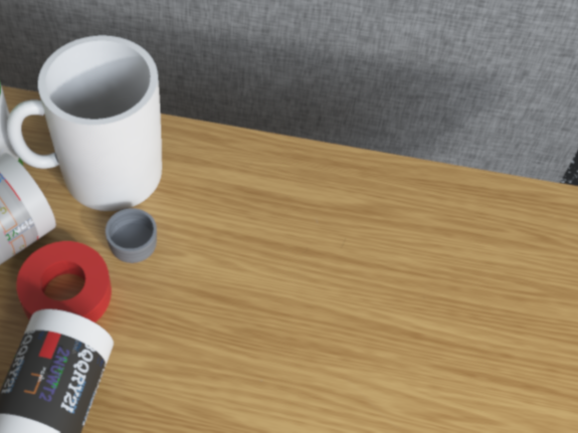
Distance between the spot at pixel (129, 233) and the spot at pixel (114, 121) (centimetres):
10.7
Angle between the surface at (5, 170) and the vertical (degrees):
84
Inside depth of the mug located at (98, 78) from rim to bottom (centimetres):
10.1
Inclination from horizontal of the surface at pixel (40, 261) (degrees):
0
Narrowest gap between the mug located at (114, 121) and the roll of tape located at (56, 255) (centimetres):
4.1
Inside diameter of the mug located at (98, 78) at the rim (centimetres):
7.2
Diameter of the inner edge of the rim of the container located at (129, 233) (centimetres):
3.3
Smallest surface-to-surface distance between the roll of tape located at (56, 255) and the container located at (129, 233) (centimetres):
1.1
